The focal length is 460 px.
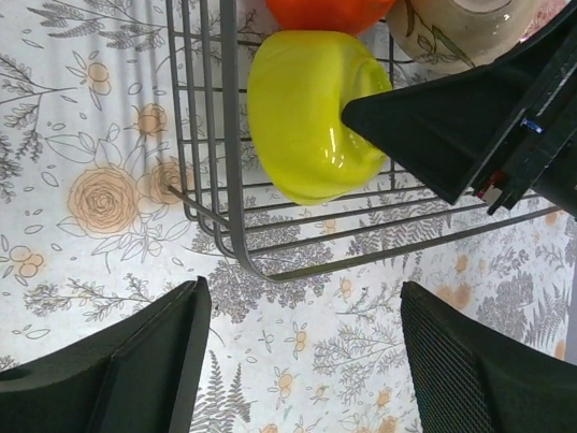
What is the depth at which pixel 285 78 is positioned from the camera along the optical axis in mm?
255

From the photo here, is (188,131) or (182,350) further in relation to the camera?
(188,131)

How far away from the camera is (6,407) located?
0.169 ft

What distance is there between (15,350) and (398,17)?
1.073 ft

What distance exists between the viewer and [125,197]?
0.913 ft

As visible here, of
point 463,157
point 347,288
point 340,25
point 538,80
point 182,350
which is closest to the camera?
point 182,350

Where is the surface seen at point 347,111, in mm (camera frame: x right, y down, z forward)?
(32, -56, 248)

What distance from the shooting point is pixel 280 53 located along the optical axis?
0.261m

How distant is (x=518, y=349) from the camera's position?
0.087m

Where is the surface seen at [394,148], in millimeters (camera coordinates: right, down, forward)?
(55, -35, 237)

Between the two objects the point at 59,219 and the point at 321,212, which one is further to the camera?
the point at 321,212

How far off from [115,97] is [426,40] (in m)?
0.216

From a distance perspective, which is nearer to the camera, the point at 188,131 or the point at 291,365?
the point at 188,131

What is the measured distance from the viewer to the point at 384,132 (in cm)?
23.9

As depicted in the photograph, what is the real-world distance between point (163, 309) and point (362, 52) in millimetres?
210

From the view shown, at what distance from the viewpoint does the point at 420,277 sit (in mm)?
465

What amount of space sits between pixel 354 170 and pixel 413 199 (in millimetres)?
199

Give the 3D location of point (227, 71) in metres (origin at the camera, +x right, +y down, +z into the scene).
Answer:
(-0.024, -0.058, 0.187)

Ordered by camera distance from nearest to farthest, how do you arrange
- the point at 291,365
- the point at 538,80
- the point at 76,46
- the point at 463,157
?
the point at 538,80 → the point at 463,157 → the point at 76,46 → the point at 291,365

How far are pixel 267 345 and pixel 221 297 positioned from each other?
0.192ft

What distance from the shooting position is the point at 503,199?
224mm

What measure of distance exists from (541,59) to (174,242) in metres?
0.227

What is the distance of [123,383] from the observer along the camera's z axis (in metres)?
0.081
